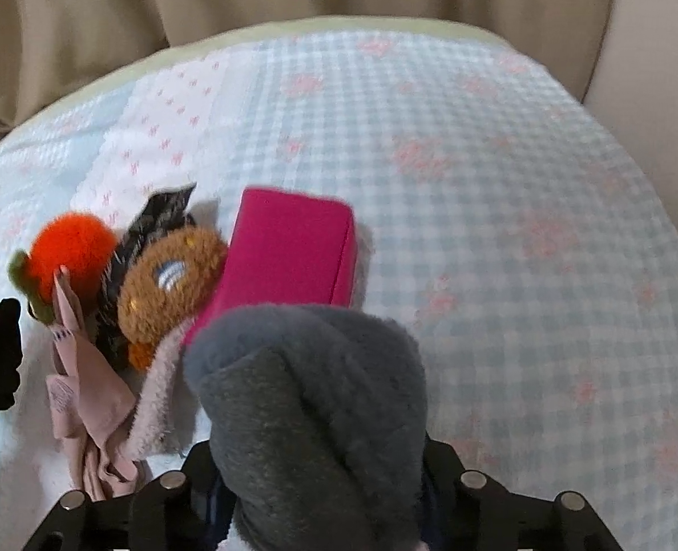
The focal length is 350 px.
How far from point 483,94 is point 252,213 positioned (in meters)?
0.257

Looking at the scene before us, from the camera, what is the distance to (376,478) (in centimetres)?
7.2

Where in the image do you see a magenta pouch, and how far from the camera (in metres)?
(287, 254), 0.157 metres

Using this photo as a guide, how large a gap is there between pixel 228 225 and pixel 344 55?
0.251 meters

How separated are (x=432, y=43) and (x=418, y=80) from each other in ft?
0.363

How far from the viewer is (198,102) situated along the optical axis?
31.2 centimetres

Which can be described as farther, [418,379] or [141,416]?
[141,416]

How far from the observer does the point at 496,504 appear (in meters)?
0.061

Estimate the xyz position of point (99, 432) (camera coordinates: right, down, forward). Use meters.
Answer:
(-0.120, 0.074, 0.132)

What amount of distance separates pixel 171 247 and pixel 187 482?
0.115m

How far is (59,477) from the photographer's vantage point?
0.465 ft

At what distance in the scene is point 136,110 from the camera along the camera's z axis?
1.082ft

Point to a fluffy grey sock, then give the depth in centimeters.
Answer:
[307, 391], 7.5 centimeters

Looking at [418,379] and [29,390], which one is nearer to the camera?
[418,379]

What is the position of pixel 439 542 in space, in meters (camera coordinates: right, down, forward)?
(0.024, 0.059, 0.059)

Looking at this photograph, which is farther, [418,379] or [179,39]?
[179,39]

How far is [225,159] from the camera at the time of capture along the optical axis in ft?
0.845

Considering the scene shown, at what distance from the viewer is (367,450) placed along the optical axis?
0.074m

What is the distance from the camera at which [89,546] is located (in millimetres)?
44
